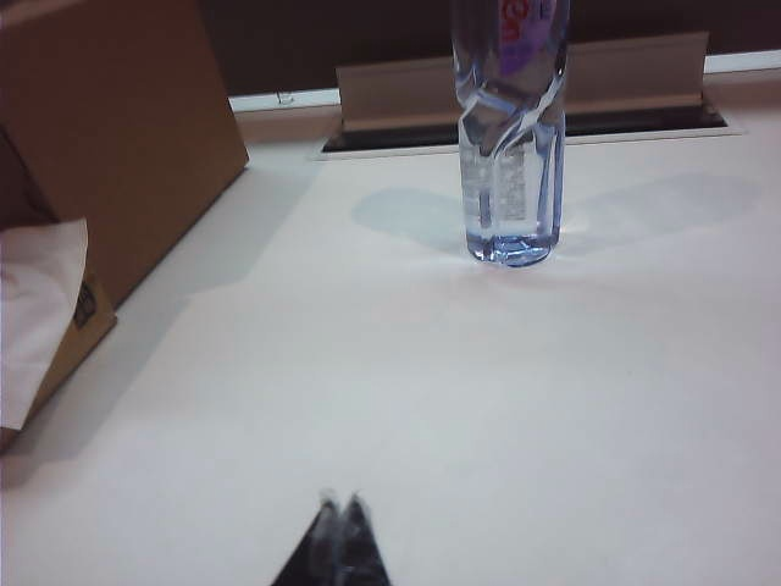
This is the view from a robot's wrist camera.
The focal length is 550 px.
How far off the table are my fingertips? 13 centimetres
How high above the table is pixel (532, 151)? 8 centimetres
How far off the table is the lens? 21 centimetres
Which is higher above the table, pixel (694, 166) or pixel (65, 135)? Pixel (65, 135)
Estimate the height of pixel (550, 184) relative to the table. 5 centimetres
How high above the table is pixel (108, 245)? 4 centimetres
